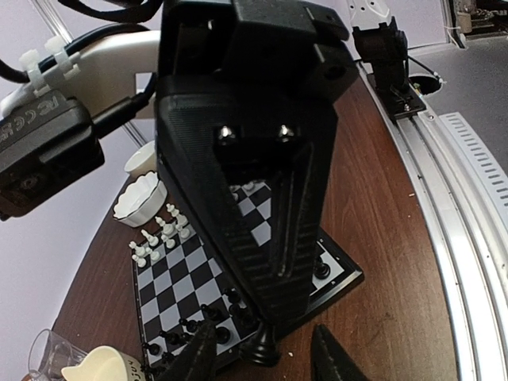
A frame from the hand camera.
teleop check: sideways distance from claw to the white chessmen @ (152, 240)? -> Left: 18.6 cm
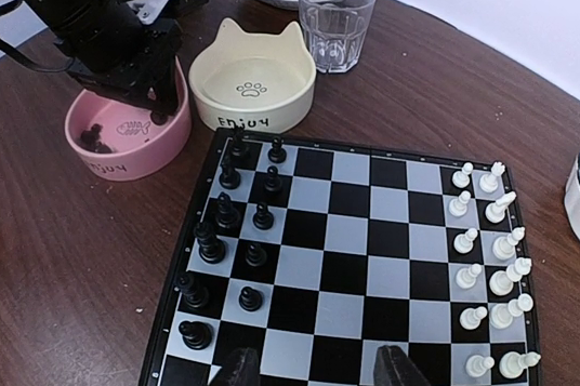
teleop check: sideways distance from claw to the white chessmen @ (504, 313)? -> Right: 13.8 cm
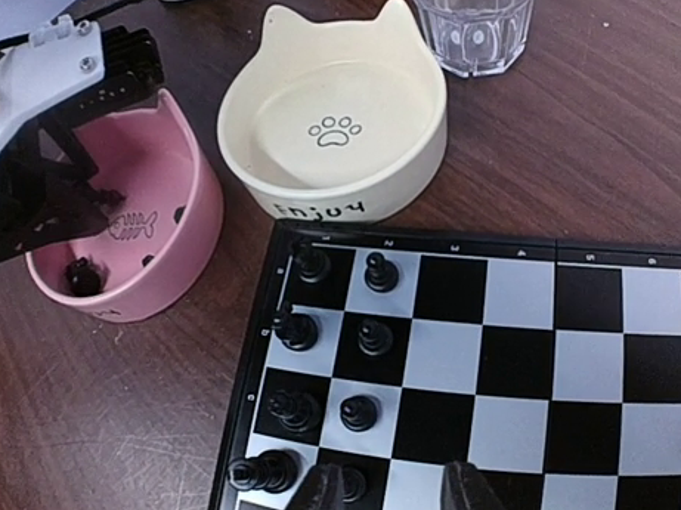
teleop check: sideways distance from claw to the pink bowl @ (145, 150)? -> Left: 15.9 cm
